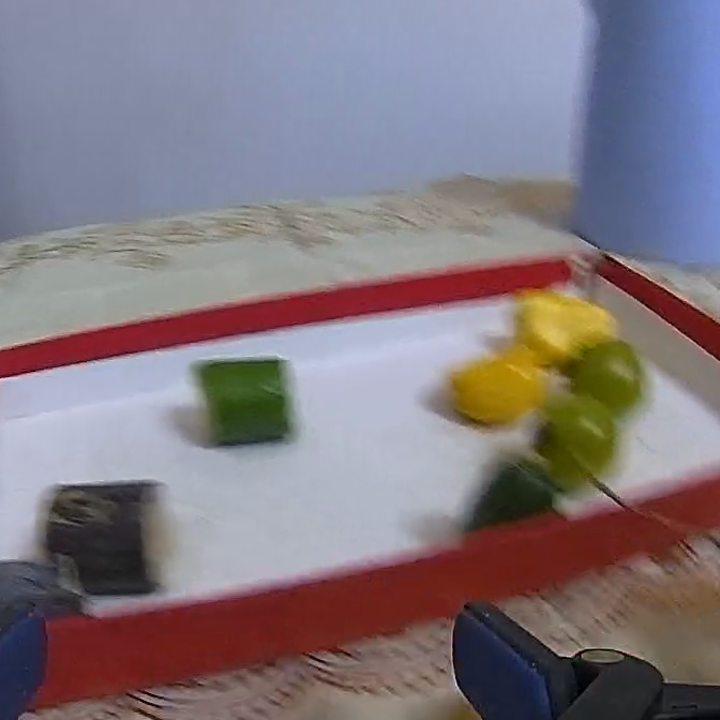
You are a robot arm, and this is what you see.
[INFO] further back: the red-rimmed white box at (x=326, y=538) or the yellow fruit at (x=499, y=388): The yellow fruit.
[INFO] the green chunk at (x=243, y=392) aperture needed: 3 cm.
